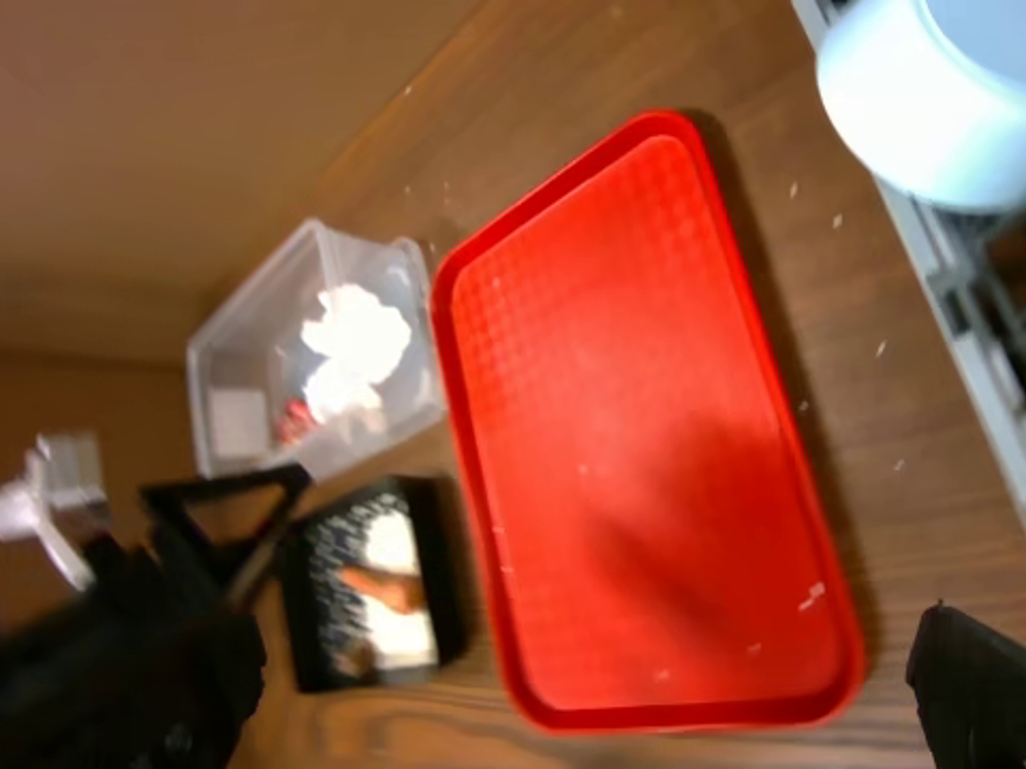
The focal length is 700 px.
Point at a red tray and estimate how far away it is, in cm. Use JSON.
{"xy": [672, 618], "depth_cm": 47.1}
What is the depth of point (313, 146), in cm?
75.3
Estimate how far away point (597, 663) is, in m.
0.513
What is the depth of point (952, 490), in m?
0.364
